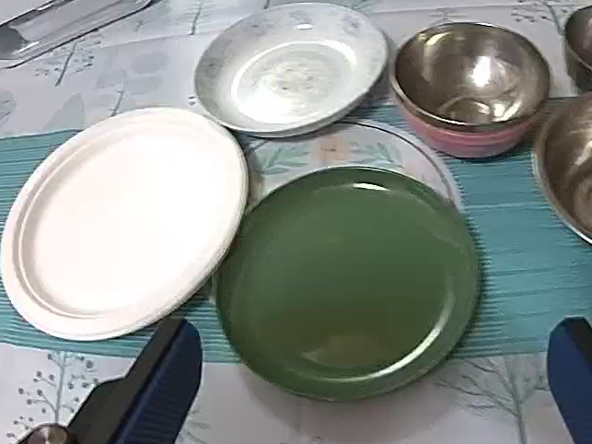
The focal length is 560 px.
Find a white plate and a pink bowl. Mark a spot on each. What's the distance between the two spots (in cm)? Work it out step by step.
White plate: pixel (129, 218), depth ~ 42.6 cm
Pink bowl: pixel (470, 89), depth ~ 44.2 cm
Gap in the image plane ~ 29.4 cm
Depth gap = 44.2 - 42.6 = 1.6 cm
Distance = sqrt(gap in the image plane**2 + depth gap**2) = sqrt(29.4**2 + 1.6**2) = 29.4 cm
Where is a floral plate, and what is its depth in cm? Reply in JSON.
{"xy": [354, 149], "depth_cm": 45.8}
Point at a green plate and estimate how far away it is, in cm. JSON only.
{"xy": [350, 278], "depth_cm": 37.9}
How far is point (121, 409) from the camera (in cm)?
8.7
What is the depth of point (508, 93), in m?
0.423
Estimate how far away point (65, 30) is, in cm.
59.6
